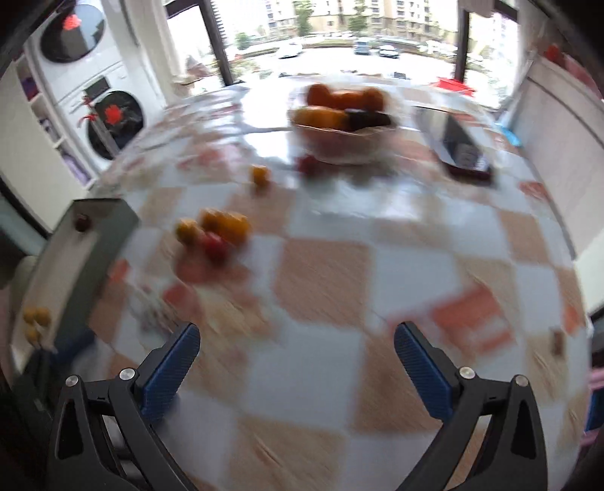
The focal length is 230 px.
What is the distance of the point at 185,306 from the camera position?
159 millimetres

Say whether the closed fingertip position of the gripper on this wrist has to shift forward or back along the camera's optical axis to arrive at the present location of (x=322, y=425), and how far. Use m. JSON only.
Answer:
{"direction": "back", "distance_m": 0.022}

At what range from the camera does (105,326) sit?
0.158m

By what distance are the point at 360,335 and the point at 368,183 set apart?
135 millimetres

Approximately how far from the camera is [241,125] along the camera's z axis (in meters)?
0.299

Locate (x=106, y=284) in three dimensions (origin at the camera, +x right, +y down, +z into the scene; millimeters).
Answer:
(-199, 27, 183)

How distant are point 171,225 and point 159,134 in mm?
310

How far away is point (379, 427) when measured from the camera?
0.329 ft

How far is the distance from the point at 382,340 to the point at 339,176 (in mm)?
149

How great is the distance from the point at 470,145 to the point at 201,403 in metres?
0.372

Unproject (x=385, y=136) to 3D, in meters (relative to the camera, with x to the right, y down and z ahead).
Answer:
(0.082, -0.111, 0.181)

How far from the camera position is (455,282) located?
13.7 cm

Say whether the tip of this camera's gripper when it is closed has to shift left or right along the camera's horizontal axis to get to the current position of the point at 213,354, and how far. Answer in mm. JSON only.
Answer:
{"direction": "left", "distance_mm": 56}

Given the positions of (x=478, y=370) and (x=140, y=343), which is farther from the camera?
(x=140, y=343)

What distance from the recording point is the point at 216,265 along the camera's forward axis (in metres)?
0.174

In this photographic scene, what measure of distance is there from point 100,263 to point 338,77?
0.528m

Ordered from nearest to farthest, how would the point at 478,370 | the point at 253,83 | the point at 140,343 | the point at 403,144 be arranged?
the point at 478,370 → the point at 140,343 → the point at 403,144 → the point at 253,83

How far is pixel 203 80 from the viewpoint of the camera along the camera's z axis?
1.190 metres

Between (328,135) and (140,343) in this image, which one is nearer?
(140,343)

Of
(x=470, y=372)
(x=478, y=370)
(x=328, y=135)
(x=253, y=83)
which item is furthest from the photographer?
(x=253, y=83)

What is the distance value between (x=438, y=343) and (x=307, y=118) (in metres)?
0.207

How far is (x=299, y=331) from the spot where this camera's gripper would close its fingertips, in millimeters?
13

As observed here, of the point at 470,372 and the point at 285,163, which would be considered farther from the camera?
the point at 285,163

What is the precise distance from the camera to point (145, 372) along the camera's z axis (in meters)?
0.064

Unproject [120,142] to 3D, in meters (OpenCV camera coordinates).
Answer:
(-1.120, -0.742, 1.027)

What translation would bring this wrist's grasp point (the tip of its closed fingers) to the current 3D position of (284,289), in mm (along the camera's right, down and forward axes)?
(-9, -15, 26)

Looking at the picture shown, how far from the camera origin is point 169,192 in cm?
24.0
